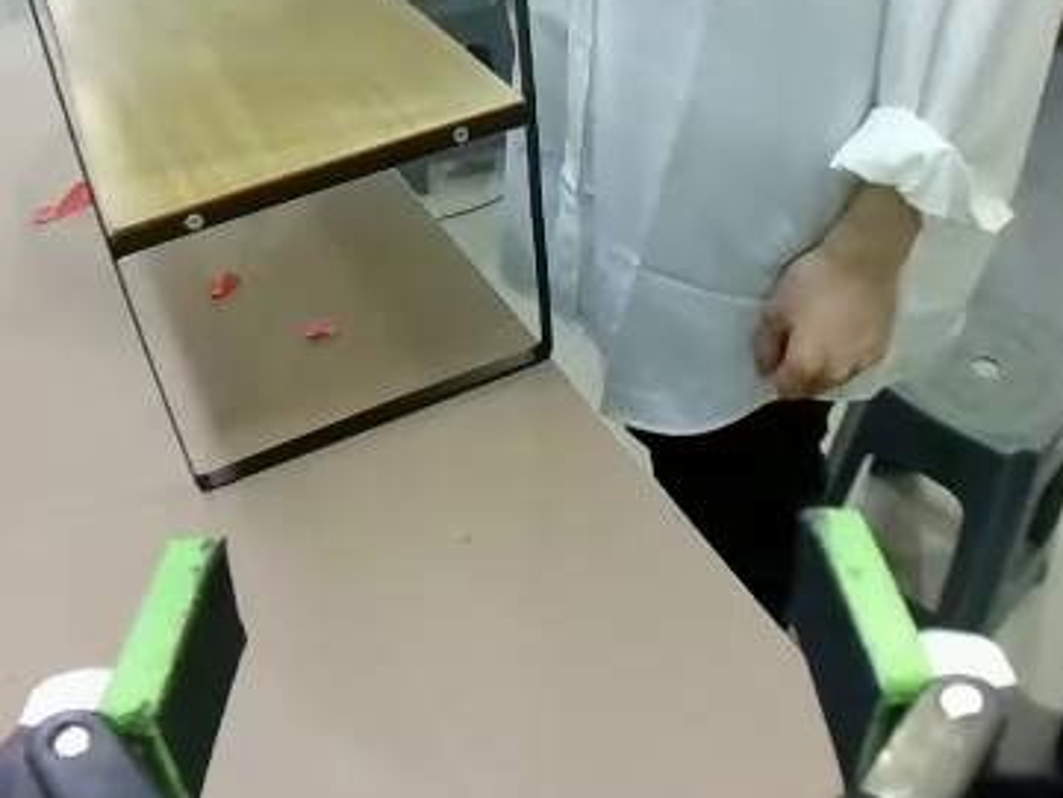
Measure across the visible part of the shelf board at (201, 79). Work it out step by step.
True span ≈ 20.0 cm
Endpoints: (75, 121), (416, 9)
Span in pixels = √((416 - 75)² + (121 - 9)²) = 359 px
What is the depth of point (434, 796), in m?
0.381
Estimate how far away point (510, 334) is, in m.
0.608
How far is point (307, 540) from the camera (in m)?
0.495
